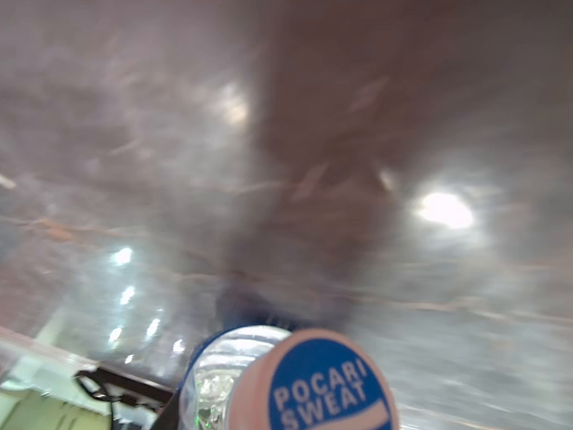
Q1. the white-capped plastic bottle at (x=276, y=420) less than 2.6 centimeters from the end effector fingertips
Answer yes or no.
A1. No.

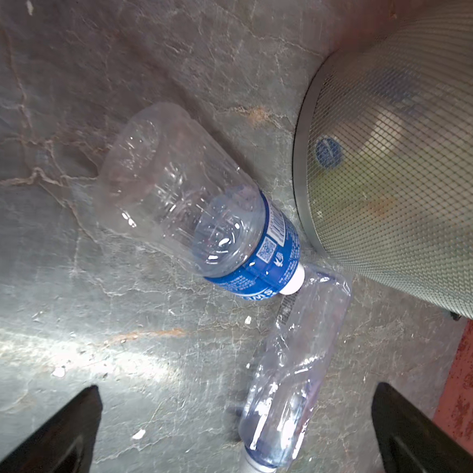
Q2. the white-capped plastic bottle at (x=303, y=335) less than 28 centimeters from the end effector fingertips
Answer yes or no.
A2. Yes.

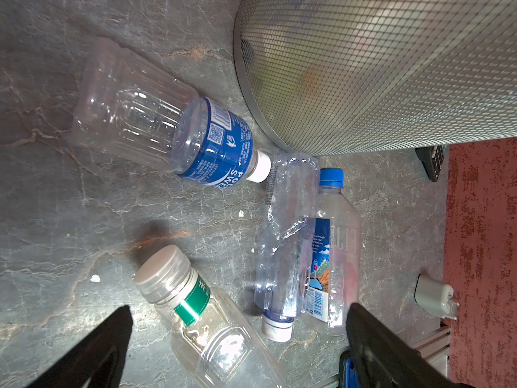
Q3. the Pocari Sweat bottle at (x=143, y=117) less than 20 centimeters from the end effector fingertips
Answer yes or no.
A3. Yes.

